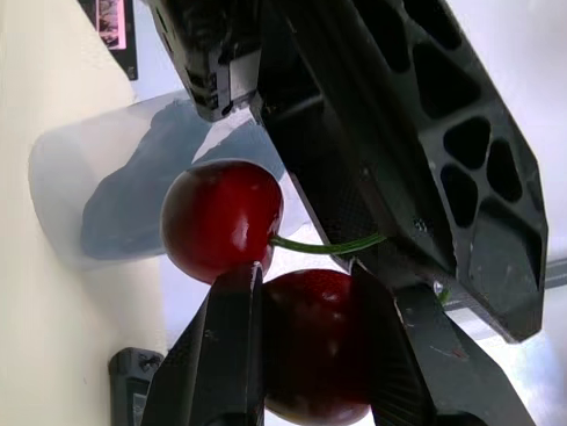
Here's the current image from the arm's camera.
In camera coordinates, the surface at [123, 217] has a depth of 42 cm.
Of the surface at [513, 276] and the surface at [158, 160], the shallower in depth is the surface at [513, 276].
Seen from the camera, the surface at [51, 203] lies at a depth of 41 cm.
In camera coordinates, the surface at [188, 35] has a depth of 9 cm.
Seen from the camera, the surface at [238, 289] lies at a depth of 8 cm.
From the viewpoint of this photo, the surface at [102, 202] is 42 cm away.
